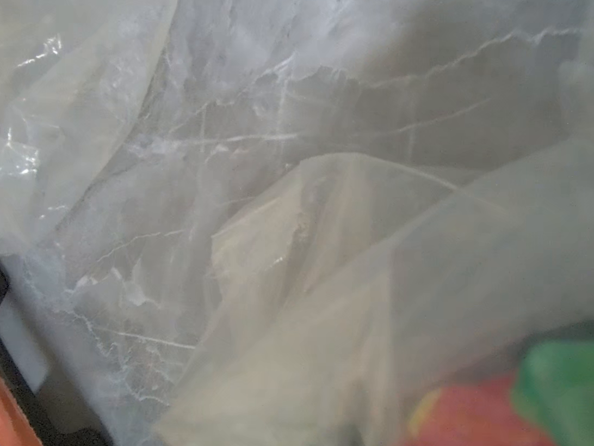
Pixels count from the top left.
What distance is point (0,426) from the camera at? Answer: Approx. 18.5 cm.
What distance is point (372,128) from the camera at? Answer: Approx. 13.7 cm.
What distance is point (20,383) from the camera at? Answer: Approx. 20.1 cm.
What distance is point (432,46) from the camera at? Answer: Approx. 12.6 cm.
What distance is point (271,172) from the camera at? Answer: Approx. 15.8 cm.
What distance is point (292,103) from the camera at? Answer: Approx. 15.1 cm.
